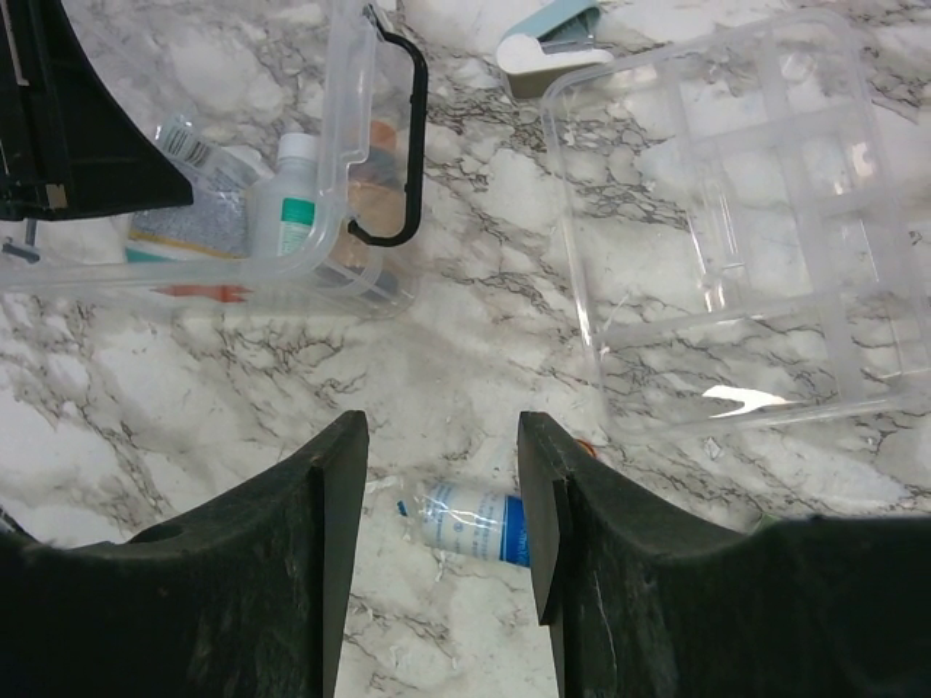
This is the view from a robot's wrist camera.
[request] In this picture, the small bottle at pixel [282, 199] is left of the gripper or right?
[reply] left
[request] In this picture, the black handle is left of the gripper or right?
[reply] left
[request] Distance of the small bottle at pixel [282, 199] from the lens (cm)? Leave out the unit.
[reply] 32.4
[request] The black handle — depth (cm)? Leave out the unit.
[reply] 28.7
